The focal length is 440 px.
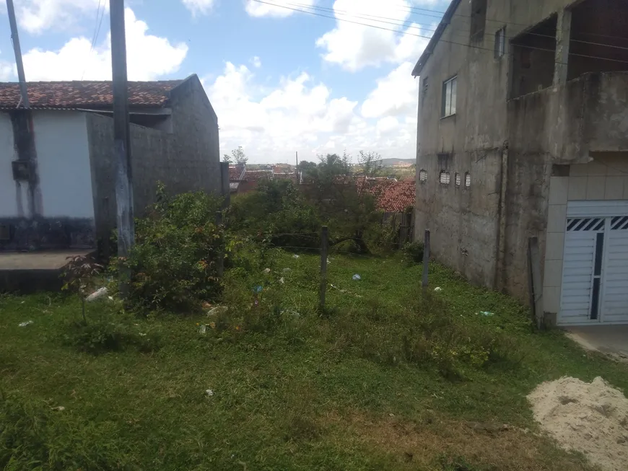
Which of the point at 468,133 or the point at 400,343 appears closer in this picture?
the point at 400,343

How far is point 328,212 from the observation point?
1678 cm

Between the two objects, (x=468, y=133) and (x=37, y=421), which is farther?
(x=468, y=133)

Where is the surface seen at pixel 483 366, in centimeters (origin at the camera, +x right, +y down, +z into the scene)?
(214, 165, 558)

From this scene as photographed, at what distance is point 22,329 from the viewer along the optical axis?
5.68 metres

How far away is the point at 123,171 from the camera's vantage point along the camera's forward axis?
22.8 feet

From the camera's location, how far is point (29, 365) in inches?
181

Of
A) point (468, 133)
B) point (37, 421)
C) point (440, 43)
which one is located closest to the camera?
point (37, 421)

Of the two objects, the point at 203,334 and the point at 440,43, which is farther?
the point at 440,43

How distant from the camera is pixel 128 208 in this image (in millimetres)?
7055

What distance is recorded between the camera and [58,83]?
1600cm

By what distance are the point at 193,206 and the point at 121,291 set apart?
3.04 m

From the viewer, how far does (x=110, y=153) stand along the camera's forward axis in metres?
9.46

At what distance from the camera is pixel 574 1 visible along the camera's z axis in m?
6.70

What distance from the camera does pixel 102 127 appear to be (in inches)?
358

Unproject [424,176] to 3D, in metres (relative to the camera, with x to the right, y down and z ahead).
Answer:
(3.54, -1.90, 14.20)

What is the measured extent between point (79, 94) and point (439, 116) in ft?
36.5

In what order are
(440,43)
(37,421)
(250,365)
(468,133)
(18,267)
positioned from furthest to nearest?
(440,43)
(468,133)
(18,267)
(250,365)
(37,421)

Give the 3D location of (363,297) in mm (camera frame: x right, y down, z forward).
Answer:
(923, 1159, 8242)

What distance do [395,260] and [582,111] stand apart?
7.95m

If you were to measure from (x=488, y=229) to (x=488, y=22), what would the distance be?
4.37 metres

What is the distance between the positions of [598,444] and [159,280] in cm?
577

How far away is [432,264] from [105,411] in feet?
33.7
